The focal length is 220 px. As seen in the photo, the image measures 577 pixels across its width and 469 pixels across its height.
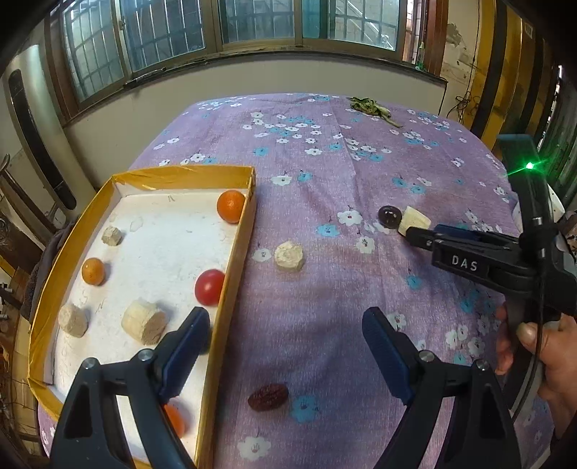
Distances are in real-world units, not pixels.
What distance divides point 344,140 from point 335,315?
11.81 inches

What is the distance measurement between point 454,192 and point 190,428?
0.444 m

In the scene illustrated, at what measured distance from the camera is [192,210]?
25.1cm

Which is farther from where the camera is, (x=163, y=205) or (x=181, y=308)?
(x=163, y=205)

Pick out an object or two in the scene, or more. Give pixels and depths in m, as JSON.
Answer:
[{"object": "dark plum", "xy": [389, 217], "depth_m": 0.220}, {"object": "yellow-rimmed tray", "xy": [238, 260], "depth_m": 0.184}, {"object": "bigger pale chunk", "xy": [414, 218], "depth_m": 0.203}, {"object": "dark red date", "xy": [269, 397], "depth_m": 0.130}, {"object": "red fruit", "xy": [210, 287], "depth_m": 0.168}]

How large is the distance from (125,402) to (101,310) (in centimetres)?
10.2

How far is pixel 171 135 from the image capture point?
397mm

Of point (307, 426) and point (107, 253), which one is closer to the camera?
point (307, 426)

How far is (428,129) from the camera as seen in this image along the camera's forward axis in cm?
41.9

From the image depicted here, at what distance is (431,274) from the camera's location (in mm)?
193

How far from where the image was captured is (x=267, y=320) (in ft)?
0.583

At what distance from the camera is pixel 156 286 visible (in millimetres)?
192

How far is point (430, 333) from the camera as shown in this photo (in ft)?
0.521

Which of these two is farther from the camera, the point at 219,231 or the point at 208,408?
the point at 219,231

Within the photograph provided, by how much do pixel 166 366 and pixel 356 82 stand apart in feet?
4.425

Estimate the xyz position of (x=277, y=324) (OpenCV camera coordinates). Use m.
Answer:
(-0.006, 0.063, 0.175)

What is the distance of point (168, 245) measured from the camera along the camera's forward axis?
221mm

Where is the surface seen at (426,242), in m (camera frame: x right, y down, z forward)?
(0.126, -0.006, 0.170)
